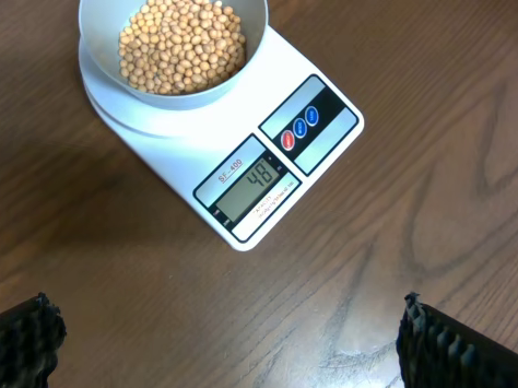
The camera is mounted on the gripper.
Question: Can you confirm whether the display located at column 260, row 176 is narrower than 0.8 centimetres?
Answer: No.

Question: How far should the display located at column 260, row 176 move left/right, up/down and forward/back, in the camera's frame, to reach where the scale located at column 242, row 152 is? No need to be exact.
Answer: Left 1 centimetre, up 2 centimetres and back 0 centimetres.

